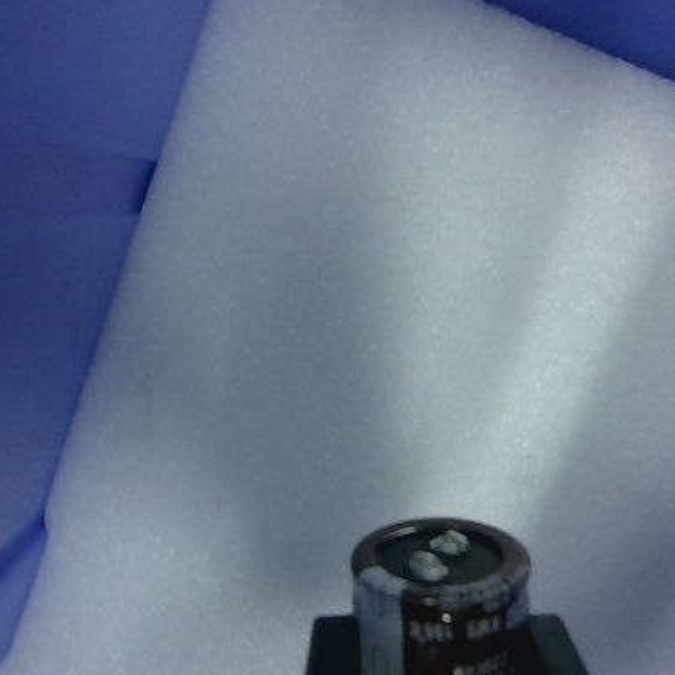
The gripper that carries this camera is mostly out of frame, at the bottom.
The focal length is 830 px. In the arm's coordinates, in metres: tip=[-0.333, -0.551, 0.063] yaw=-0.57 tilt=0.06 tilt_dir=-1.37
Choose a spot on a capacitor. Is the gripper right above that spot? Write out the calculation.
Capacitor: at (439, 583)
Where the gripper would land: (437, 665)
Error right in the picture ≈ -0.002 m
Error up in the picture ≈ 0.023 m
Picture right, in the arm's axes = (cos(yaw), sin(yaw)) = (cos(-0.57), sin(-0.57)) = (0.842, -0.540)
Picture up, in the arm's axes = (-sin(yaw), cos(yaw)) = (0.540, 0.842)
Move = error right * picture right + error up * picture up = -0.002 * (0.842, -0.540) + 0.023 * (0.540, 0.842) = (0.011, 0.020) m
New position = tip + move = (-0.333, -0.551) + (0.011, 0.020) = (-0.322, -0.531) m
Length of the move = sqrt(0.011^2 + 0.020^2) = 0.023 m
Lined up (within 0.02 m)? 0.023 >= 0.02, so no
